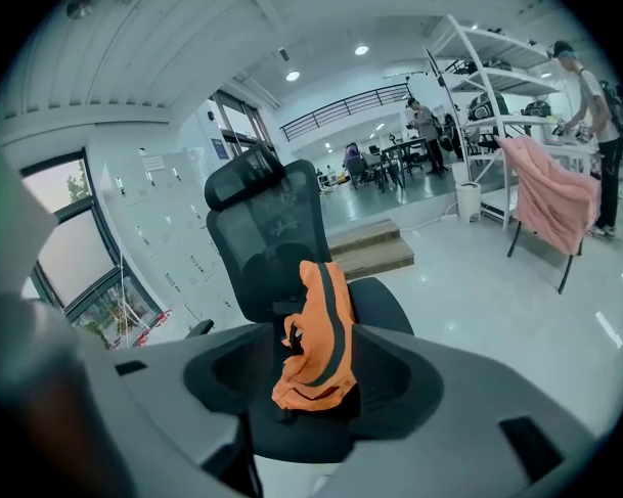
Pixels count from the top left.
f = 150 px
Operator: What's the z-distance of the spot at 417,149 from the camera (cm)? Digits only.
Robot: 358.7
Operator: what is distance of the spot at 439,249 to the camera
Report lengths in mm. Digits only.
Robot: 1159
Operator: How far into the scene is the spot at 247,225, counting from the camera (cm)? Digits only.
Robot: 57.9
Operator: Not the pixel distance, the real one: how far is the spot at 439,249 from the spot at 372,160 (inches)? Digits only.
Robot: 76.1
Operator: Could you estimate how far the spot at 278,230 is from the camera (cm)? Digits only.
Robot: 55.6
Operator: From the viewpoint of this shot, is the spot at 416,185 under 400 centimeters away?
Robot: yes
